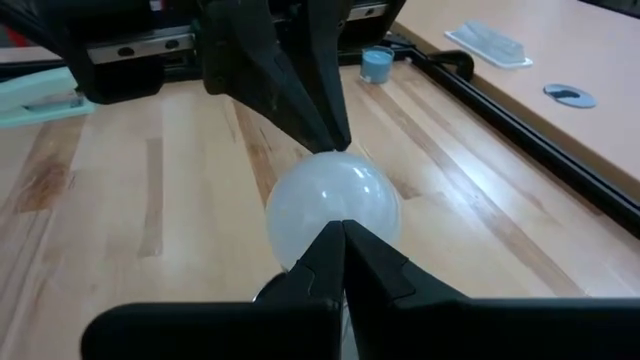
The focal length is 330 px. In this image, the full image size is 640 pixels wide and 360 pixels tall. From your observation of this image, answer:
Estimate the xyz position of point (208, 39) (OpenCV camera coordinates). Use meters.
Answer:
(-0.049, -0.063, 0.147)

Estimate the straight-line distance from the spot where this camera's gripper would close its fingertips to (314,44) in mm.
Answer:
98

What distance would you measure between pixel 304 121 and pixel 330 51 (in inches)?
1.61

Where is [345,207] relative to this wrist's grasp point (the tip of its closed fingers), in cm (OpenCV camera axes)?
(0.1, -0.7, 2.0)

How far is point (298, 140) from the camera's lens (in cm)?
16.4

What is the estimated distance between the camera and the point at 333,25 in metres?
0.163

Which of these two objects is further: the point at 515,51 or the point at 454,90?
the point at 515,51

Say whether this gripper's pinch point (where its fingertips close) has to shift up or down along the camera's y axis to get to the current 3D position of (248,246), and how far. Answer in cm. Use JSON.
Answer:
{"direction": "down", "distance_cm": 4.1}

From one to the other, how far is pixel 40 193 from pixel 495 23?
0.927 metres

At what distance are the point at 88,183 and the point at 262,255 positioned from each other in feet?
0.649

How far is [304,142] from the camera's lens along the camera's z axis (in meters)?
0.161

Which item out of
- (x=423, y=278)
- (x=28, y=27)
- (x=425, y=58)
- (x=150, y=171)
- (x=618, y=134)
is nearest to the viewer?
(x=423, y=278)

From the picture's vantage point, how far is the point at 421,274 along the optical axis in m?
0.068

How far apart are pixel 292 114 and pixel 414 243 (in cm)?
19.4

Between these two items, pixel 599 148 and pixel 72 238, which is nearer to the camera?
pixel 72 238

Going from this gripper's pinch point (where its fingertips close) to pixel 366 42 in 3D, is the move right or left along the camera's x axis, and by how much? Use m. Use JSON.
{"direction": "right", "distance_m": 0.025}

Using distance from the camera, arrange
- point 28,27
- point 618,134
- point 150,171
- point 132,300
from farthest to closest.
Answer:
point 618,134, point 28,27, point 150,171, point 132,300

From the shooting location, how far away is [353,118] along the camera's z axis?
0.437 m

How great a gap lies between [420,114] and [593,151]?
0.217 metres

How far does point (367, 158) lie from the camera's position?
14.89 inches

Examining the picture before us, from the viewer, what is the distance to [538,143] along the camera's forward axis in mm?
393

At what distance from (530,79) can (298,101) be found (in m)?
0.564

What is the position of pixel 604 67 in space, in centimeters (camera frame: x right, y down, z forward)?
(54.9, -20.8, 61.1)

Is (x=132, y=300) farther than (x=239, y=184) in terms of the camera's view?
No

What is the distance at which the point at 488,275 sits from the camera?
0.896ft

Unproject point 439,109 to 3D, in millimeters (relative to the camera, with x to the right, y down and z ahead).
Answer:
(179, -98, 469)

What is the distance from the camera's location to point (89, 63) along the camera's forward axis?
0.463 feet
